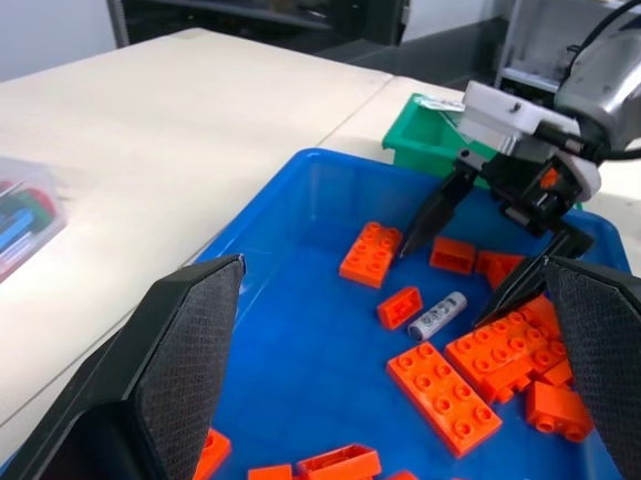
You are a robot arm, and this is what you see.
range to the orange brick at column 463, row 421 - 21.7 centimeters.
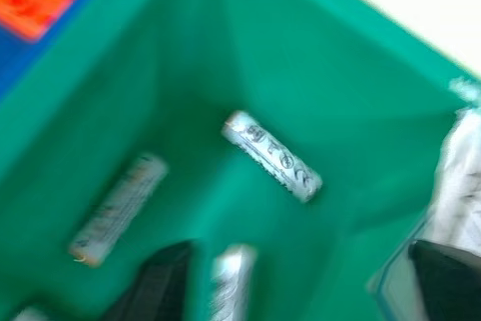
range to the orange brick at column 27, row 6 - 17.4 centimeters.
